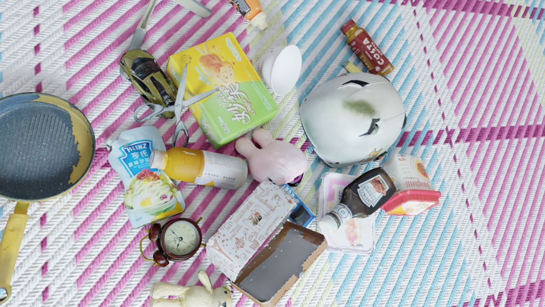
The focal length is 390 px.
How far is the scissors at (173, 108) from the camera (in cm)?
77.0
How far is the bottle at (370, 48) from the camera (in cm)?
103.3
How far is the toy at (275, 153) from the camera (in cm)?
82.9
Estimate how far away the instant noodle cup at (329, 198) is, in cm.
87.3
